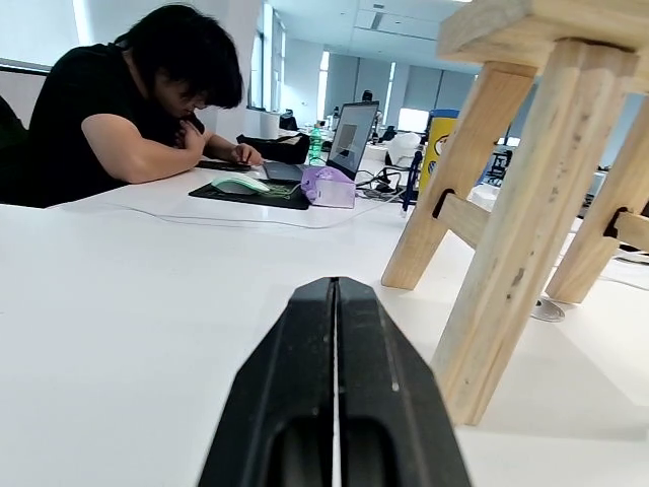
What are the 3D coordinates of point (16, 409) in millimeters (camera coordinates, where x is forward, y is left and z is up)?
(160, 167, -77)

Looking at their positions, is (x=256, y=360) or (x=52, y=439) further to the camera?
(x=52, y=439)

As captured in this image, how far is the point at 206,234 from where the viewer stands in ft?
1.41

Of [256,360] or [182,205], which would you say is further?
[182,205]

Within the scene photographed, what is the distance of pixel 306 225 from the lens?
20.93 inches

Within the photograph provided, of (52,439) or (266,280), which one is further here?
(266,280)

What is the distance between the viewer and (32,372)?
0.603 ft

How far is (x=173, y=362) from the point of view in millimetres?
205

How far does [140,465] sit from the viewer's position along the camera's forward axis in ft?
0.47

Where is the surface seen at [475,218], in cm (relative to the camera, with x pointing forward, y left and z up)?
(21.2, -9.9, 3.2)

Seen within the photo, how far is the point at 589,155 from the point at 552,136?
0.065ft

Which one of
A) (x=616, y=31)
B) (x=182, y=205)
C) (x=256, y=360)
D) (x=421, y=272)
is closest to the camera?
(x=256, y=360)

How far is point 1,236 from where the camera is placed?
1.132 ft

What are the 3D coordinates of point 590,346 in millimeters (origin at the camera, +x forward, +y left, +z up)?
(285, -241, -75)

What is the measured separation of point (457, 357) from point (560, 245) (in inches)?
3.10

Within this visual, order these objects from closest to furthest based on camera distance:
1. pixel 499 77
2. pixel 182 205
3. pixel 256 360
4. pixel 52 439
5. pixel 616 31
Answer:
pixel 256 360 < pixel 616 31 < pixel 52 439 < pixel 499 77 < pixel 182 205

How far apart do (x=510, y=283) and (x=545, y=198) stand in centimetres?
4.4

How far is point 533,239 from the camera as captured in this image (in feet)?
0.50

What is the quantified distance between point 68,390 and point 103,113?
0.72 m

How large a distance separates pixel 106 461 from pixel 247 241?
307 mm

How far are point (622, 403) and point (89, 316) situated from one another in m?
0.40

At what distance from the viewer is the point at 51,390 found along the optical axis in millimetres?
174

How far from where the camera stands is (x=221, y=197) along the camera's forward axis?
619 millimetres
